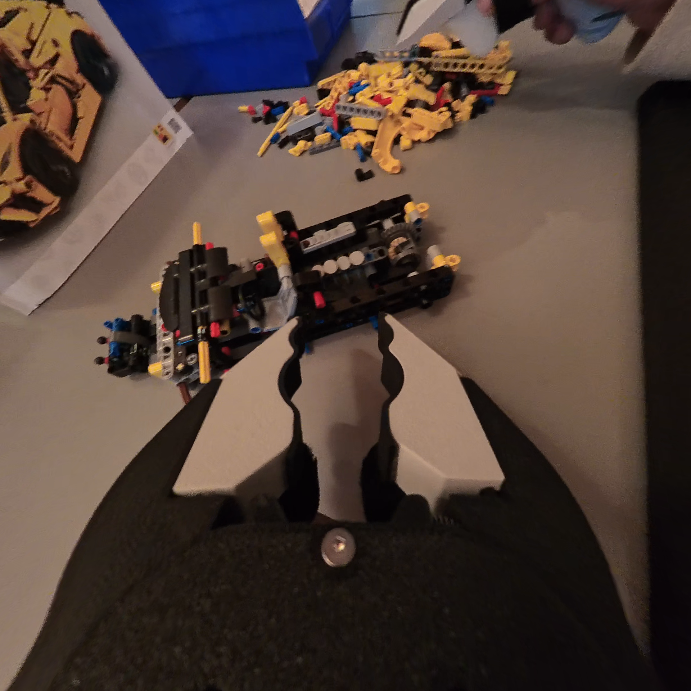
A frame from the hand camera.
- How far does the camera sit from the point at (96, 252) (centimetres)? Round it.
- 28 centimetres
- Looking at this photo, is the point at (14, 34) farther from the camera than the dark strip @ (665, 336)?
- yep
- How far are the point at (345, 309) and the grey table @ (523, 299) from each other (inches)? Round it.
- 4 inches
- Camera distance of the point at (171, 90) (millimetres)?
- 402 millimetres
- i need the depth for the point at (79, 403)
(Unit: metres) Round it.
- 0.20 metres
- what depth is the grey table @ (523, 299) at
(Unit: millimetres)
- 177 millimetres
